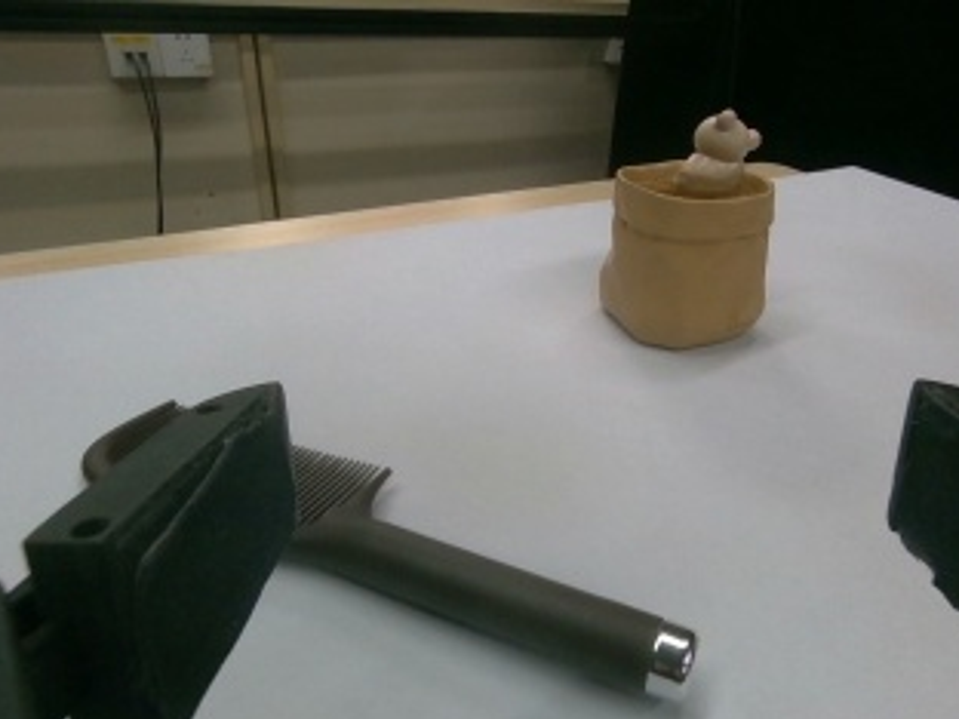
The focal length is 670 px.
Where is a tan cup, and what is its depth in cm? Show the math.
Position in the image: (683, 275)
Edge pixels: (613, 247), (762, 263)
Apparent span = √((762 − 613)² + (263 − 247)²) = 150 px
True span ≈ 7.3 cm
Depth = focal length × true span / apparent span = 670 × 7.3 / 150 = 32.6 cm
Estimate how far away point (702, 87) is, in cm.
123.7
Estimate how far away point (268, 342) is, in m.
0.315
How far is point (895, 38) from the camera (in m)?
0.948
